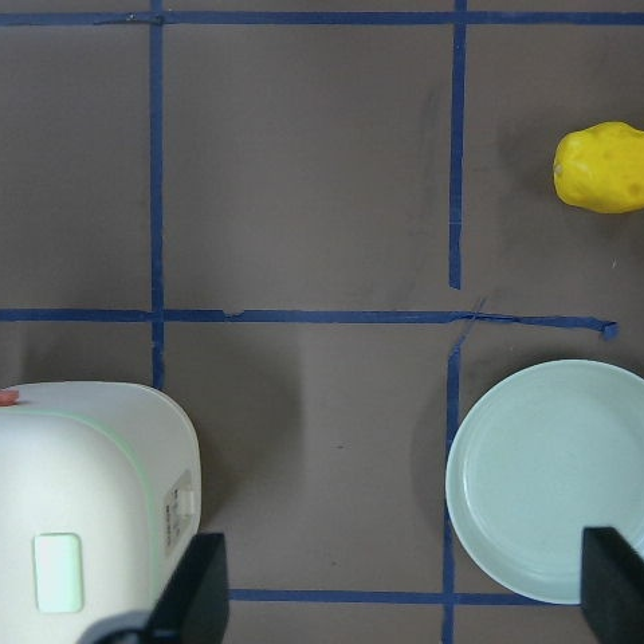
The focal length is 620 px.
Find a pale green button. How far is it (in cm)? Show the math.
Location: (58, 557)
Edges: (56, 535), (60, 612)
Size in the image = sqrt((60 - 56)^2 + (612 - 535)^2) = 77 px
Real size ≈ 4.4 cm
Distance = focal length * real size / size in the image = 620 * 4.4 / 77 = 35.4 cm
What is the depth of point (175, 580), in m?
0.126
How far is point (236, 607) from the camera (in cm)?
53.1
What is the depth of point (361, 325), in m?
0.513
